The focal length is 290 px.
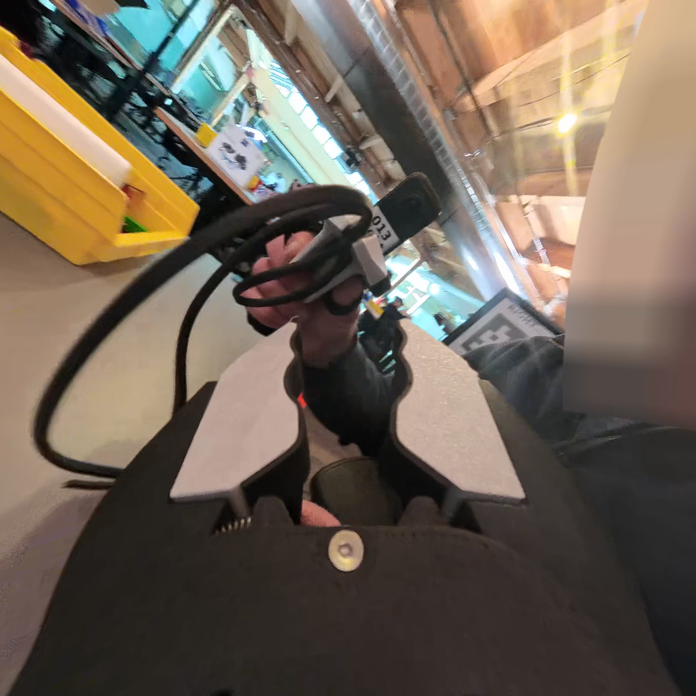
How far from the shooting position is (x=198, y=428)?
2.98 inches

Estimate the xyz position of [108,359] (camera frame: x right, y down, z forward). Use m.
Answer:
(-0.218, 0.010, 0.266)

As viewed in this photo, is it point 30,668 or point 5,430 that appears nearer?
point 30,668

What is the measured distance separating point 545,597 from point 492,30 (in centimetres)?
440.3

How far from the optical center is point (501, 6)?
8.610ft

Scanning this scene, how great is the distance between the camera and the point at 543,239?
14.584 feet

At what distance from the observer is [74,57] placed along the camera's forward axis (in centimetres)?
275.0

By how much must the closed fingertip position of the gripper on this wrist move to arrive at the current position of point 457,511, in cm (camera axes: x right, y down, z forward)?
(2.3, 4.5, -8.1)

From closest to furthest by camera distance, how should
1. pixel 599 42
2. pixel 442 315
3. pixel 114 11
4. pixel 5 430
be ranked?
pixel 5 430
pixel 599 42
pixel 114 11
pixel 442 315

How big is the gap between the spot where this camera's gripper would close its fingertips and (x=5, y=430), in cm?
21.5

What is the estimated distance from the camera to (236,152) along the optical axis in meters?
1.635

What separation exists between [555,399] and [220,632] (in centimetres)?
36.5

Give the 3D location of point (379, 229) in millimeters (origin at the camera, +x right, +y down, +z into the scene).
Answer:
(31, -114, 282)

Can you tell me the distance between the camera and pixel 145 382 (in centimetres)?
27.9

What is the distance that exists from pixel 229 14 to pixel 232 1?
0.196 m

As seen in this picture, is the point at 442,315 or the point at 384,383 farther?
the point at 442,315

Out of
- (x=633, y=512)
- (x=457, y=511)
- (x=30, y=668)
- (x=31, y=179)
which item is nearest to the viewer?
(x=30, y=668)

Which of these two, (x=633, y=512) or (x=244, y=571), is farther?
(x=633, y=512)

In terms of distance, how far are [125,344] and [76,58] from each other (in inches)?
172.65

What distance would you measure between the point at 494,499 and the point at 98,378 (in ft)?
0.992

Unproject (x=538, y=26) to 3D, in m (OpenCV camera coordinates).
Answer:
(1.650, -2.791, 2.534)

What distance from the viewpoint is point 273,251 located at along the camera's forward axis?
0.222 m

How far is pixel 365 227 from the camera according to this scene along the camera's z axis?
0.138 meters

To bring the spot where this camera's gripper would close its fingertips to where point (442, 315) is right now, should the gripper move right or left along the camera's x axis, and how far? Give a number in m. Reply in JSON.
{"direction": "right", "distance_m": 1.449}

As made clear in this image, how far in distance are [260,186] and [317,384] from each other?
7.590 ft

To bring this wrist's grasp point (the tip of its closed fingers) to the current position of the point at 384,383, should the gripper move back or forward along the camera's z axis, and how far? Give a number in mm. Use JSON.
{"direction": "forward", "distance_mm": 312}

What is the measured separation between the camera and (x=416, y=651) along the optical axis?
1.54 inches
